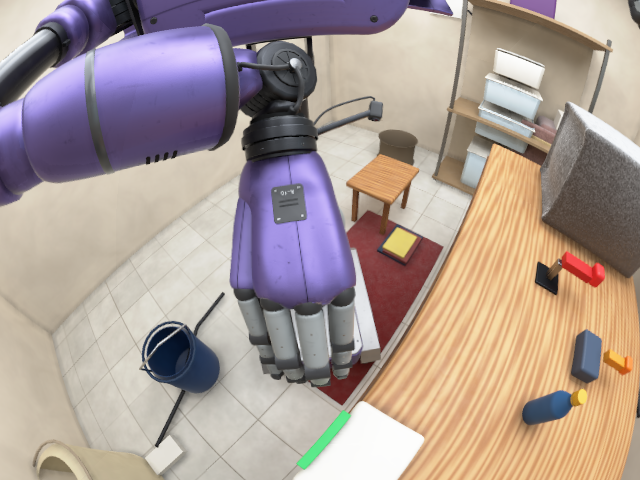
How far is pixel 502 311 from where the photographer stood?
0.575 meters

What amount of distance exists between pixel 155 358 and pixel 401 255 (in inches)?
61.21

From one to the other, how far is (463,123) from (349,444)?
2685 mm

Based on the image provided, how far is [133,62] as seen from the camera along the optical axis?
0.432ft

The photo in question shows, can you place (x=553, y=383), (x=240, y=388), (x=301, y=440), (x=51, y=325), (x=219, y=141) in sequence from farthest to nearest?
(x=51, y=325)
(x=240, y=388)
(x=301, y=440)
(x=553, y=383)
(x=219, y=141)

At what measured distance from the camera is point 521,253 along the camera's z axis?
69.6 centimetres

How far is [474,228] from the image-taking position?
0.782 meters

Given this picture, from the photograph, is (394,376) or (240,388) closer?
(394,376)

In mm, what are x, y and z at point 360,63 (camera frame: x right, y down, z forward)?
(450, -1962, 2410)

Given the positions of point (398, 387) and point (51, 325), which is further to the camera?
point (51, 325)

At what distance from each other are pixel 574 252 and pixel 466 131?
1.914m

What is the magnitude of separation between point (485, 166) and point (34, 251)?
9.557 ft

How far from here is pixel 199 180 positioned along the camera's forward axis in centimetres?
210.1

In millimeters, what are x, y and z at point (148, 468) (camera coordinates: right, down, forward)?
(-878, 1170, 748)

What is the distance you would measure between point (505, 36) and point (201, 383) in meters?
3.221

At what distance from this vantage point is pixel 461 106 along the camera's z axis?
1.770 metres

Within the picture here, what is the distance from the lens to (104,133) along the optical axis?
14.0 cm

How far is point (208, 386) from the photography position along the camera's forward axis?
3.698 feet

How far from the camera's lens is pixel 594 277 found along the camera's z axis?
0.456 meters

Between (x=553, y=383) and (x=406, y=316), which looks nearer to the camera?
(x=553, y=383)

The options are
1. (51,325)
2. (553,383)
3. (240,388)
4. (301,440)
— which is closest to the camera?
(553,383)

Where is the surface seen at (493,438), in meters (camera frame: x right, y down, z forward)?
(0.386, 0.442, 0.366)

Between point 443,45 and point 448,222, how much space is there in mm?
1673
